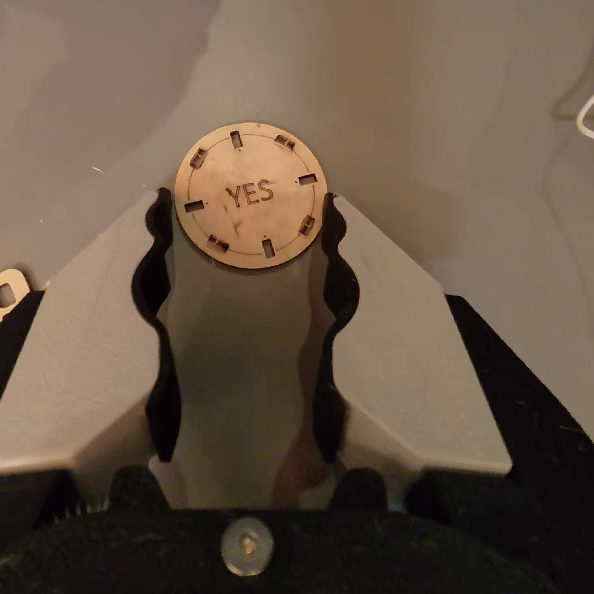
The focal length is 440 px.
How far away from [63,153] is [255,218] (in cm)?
7.1

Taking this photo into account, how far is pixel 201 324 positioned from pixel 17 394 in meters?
0.076

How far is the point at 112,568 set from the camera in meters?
0.050

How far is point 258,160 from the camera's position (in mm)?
149

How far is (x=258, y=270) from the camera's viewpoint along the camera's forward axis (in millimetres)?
150

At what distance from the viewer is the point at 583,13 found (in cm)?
18.6

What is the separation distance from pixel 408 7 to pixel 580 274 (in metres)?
0.122

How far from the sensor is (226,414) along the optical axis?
143 mm

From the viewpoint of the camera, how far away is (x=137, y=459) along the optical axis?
0.071m

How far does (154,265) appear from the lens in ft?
0.329

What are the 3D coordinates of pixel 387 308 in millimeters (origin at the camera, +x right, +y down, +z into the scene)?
(17, 2, 93)

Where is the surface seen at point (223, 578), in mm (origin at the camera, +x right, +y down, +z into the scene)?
(-8, 30, 51)

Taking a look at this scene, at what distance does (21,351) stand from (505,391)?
0.084 meters

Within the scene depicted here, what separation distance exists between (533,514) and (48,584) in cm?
5.9

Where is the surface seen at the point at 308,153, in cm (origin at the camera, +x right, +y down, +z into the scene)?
(0.3, -5.1, 15.3)

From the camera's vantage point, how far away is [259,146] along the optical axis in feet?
0.491

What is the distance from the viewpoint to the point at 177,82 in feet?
0.495
